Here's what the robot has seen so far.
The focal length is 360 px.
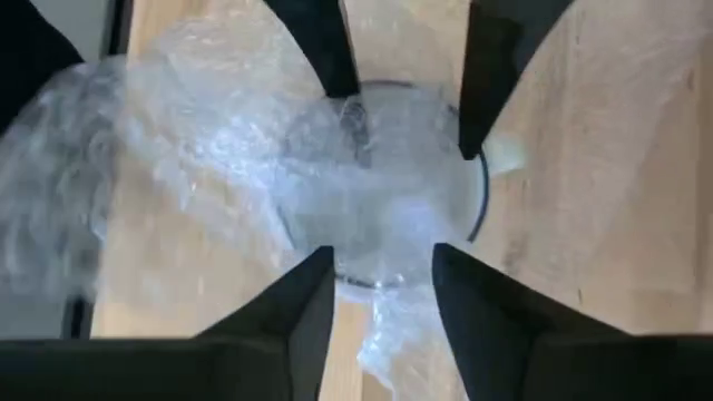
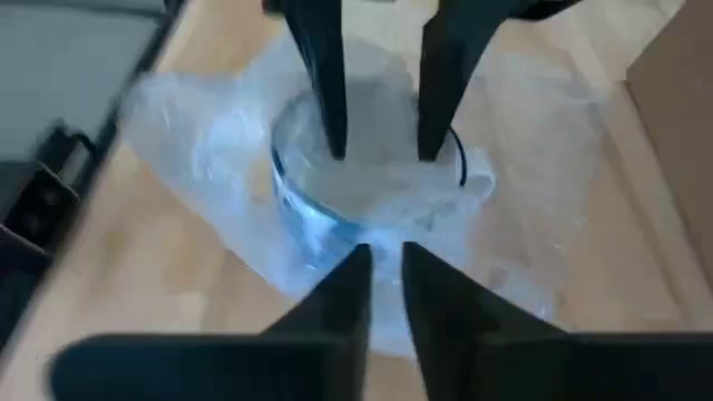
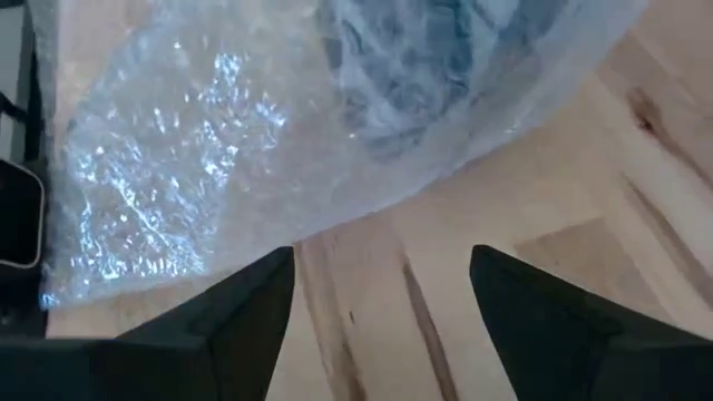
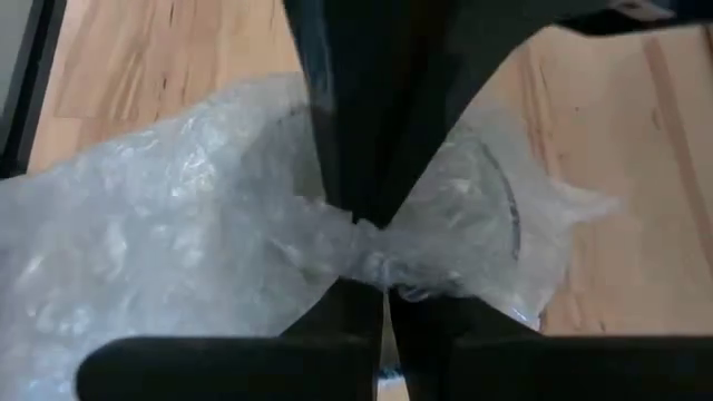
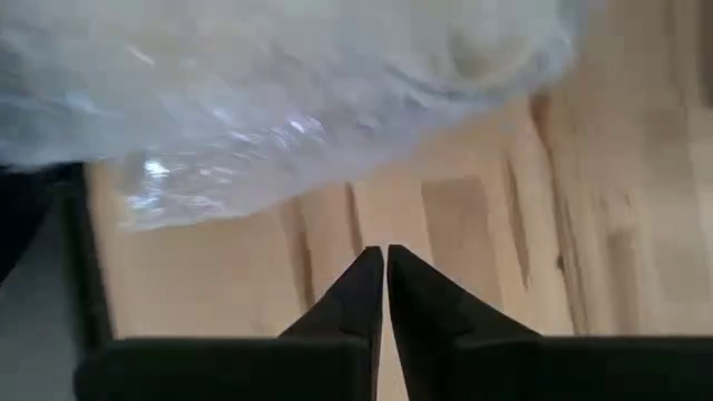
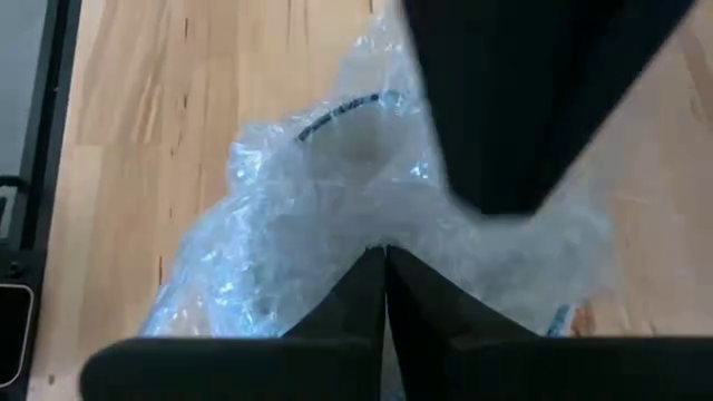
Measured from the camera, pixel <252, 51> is 22.5cm away.
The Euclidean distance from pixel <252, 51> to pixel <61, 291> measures 16.7cm.
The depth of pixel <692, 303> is 17.7cm.
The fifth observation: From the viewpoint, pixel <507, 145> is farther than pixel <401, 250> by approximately 11.7cm.
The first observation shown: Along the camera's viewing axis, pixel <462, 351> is 8.6cm out.
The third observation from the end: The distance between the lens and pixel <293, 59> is 23.6cm.
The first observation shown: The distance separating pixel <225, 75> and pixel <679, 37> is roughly 29.0cm.
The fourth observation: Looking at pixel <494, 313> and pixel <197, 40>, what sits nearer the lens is pixel <494, 313>.
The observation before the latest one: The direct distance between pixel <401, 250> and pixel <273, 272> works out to 10.5cm.
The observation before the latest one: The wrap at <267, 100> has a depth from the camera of 19.5cm.
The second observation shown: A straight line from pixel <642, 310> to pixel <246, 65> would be 35.3cm long.
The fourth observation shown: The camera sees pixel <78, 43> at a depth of 22.3cm.
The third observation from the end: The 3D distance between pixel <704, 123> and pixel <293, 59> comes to 27.2cm.
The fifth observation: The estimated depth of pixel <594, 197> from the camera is 23.1cm.
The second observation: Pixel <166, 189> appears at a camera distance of 25.0cm.
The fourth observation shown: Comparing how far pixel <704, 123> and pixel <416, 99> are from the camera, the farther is pixel <704, 123>.
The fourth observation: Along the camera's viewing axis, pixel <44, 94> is 21.0cm out.
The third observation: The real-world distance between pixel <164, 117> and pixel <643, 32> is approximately 25.0cm.
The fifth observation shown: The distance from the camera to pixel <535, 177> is 22.1cm.
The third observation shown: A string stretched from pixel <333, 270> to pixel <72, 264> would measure 10.8cm.
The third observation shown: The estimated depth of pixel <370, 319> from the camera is 13.3cm.
